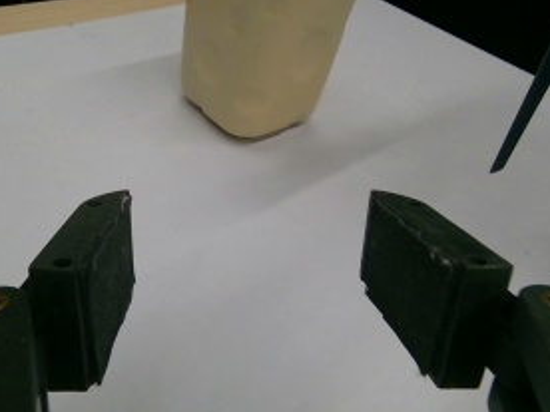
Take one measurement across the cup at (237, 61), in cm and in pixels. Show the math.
Physical span ≈ 10.2 cm
Edge pixels: (182, 61), (333, 61)
Apparent span = 333 - 182 = 151 px
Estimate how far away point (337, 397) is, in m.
0.186
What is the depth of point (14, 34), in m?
0.353
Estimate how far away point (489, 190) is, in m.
0.309
